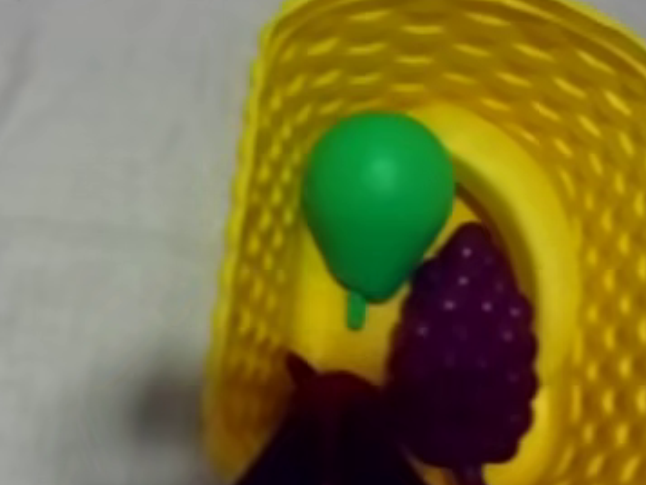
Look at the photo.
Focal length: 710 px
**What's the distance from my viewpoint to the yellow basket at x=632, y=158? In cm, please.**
It's 29.4 centimetres away.

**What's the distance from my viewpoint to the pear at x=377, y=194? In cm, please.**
It's 27.5 centimetres away.

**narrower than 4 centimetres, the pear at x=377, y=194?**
No

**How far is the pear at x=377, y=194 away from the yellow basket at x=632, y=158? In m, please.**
~0.118 metres

